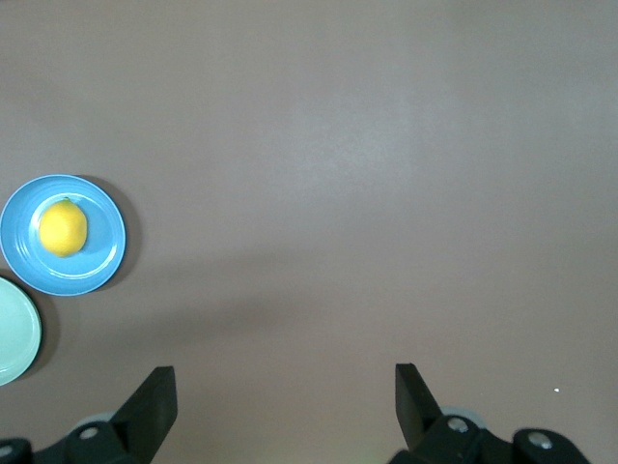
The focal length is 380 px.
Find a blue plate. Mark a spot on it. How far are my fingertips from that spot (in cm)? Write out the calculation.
Where the fingertips would meet: at (286, 369), depth ≈ 16.4 cm
Blue plate: at (80, 273), depth ≈ 61.8 cm
Ahead = object depth - fingertip depth = 61.8 - 16.4 = 45.4 cm
Right of the fingertips ≈ -37.4 cm
Down from the fingertips ≈ 0.6 cm
Total distance = √(ahead² + right² + down²) = √(45.4² + (-37.4)² + 0.6²) = 58.8 cm
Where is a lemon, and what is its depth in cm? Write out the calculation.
Pixel: (63, 227)
Opposite edges: (44, 247), (81, 211)
Size in pixels = √((81 - 44)² + (247 - 211)²) = 52 px
Real size ≈ 7.6 cm
Distance = focal length × real size / size in pixels = 380 × 7.6 / 52 = 55.5 cm
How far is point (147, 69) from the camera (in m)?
0.597
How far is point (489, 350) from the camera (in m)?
0.671
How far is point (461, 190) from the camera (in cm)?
63.7
